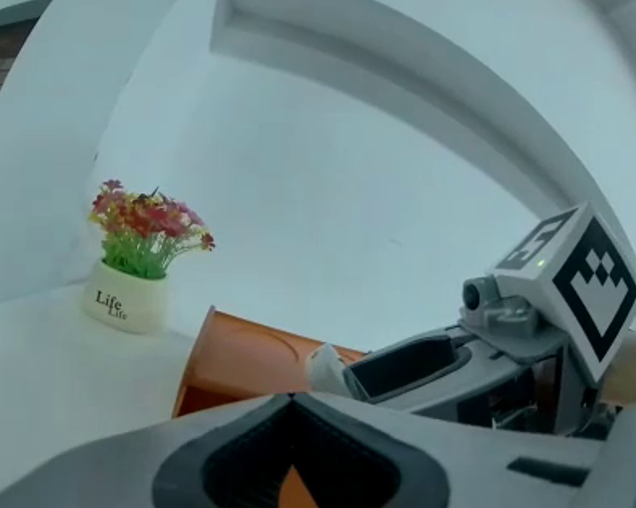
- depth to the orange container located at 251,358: 8.5 in
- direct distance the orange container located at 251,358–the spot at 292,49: 26.7 in
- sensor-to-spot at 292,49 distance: 20.2 in
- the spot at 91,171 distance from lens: 11.1 in
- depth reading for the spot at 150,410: 6.6 in
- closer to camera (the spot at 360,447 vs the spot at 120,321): The spot at 360,447
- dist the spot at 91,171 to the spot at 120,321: 9.7 in
